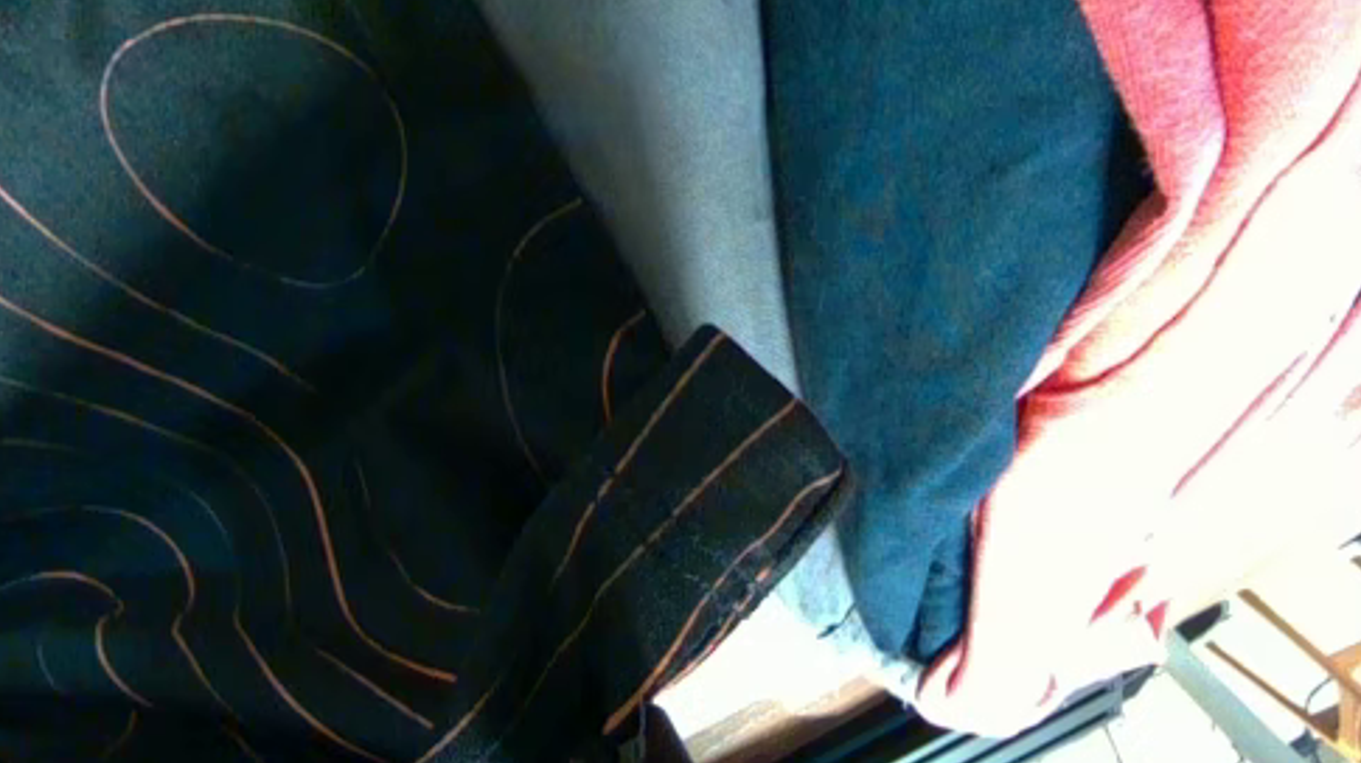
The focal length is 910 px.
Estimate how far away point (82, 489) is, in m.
0.163
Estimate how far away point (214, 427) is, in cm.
16.0
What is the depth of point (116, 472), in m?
0.162
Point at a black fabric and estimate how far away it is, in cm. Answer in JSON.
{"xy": [955, 144], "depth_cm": 11.8}
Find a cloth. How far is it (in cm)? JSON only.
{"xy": [256, 509], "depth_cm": 17.0}
